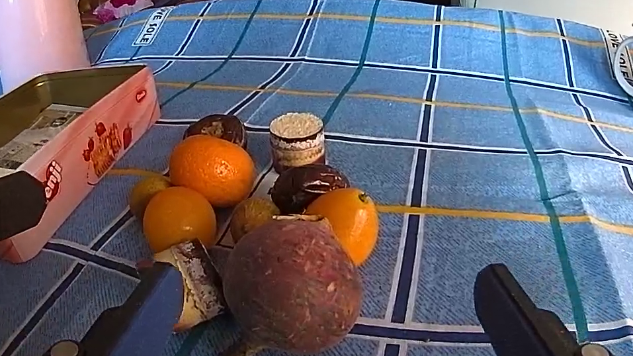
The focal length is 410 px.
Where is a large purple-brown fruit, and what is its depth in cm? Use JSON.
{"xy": [290, 283], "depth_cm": 12.2}
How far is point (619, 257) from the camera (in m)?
0.17
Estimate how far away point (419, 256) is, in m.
0.18
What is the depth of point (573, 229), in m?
0.19
